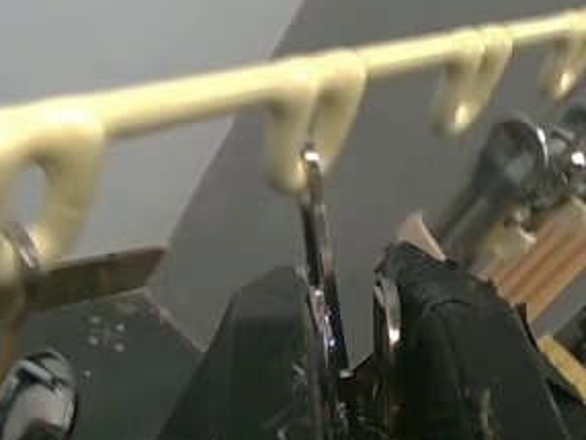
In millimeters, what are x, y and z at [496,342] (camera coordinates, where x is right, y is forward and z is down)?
(19, 77, 12)

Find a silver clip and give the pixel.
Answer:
[322,262]

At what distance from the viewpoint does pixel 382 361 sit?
91 millimetres

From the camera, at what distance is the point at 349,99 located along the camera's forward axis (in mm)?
93

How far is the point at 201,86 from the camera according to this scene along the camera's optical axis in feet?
0.272

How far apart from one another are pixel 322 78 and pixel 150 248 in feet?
3.842

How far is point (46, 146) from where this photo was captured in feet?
0.241

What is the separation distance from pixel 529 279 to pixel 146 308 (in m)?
0.825

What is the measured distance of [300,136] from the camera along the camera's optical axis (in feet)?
0.302

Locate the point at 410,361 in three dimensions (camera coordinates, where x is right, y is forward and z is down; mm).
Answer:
(12, 84, 15)

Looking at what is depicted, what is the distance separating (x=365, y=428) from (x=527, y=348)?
26mm

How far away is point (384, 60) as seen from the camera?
9.8cm

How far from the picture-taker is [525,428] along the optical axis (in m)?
0.067

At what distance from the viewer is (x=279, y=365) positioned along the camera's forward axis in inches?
2.93
